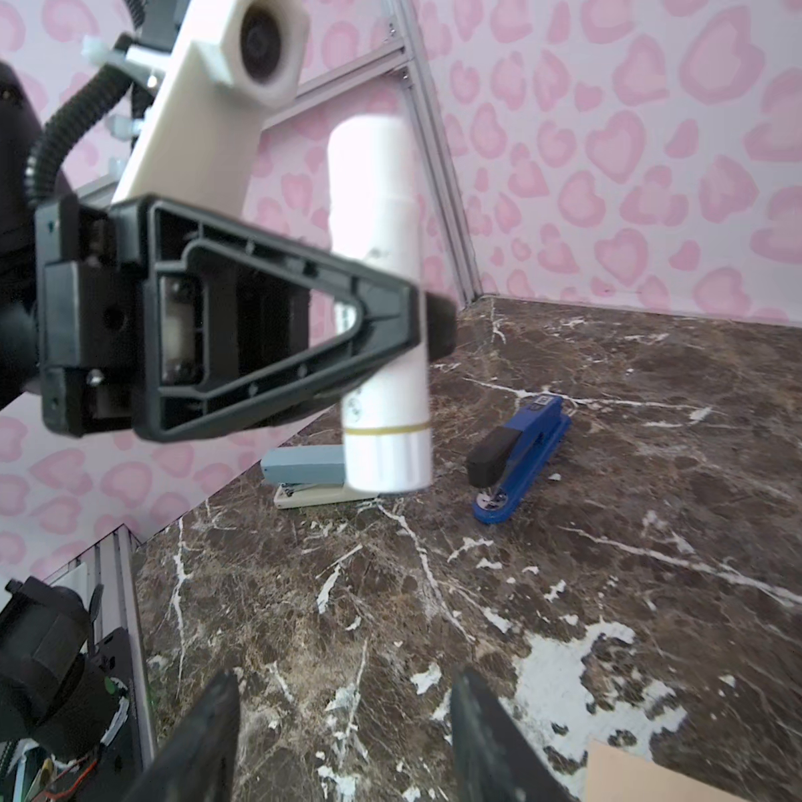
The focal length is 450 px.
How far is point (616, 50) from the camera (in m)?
0.501
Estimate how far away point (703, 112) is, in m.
0.465
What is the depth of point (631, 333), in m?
0.557
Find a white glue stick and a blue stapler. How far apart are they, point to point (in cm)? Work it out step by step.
White glue stick: pixel (373, 221), depth ~ 11.4 cm
Blue stapler: pixel (516, 449), depth ~ 42.0 cm
Difference in the image plane ~ 17.6 cm
Depth difference = 42.0 - 11.4 = 30.6 cm
Straight-line distance = sqrt(difference in the image plane**2 + depth difference**2) = sqrt(17.6**2 + 30.6**2) = 35.3 cm
